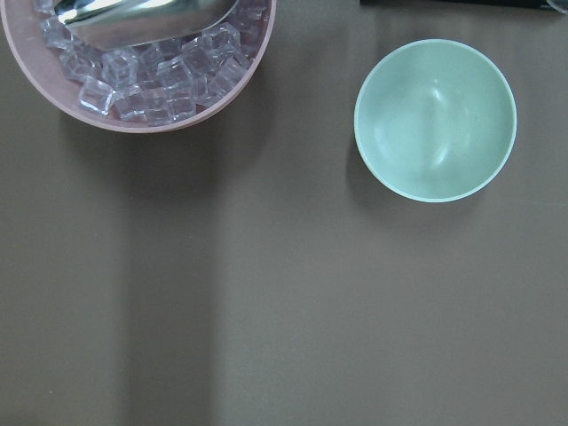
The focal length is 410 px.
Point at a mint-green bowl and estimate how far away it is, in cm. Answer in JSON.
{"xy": [437, 110], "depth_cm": 39.1}
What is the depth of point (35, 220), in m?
0.391
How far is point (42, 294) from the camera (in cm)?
39.2
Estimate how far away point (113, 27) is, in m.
0.303
